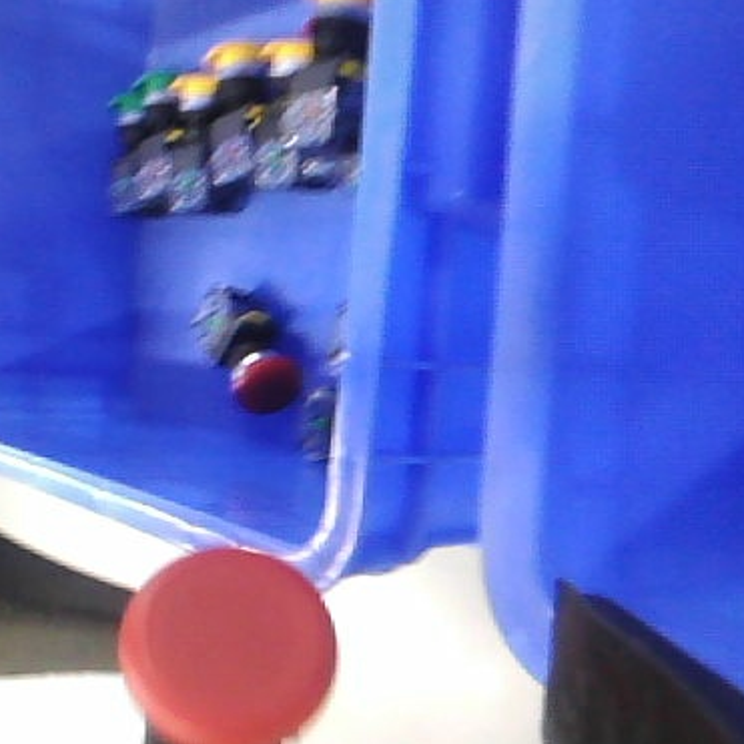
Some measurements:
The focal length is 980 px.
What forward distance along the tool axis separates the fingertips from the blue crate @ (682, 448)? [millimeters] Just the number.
127
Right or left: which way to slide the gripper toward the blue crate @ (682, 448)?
right
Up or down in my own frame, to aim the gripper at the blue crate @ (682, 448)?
down
